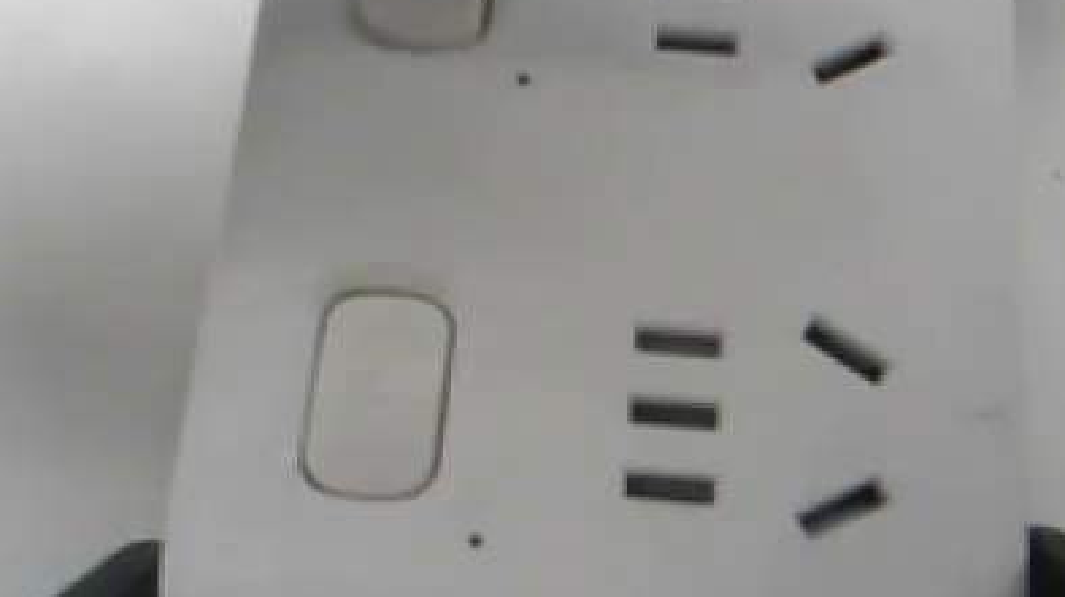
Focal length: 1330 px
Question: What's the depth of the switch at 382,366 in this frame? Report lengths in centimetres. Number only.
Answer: 10.3

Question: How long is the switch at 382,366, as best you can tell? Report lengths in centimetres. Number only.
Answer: 1.6

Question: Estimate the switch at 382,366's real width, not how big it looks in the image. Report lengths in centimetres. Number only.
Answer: 1.0

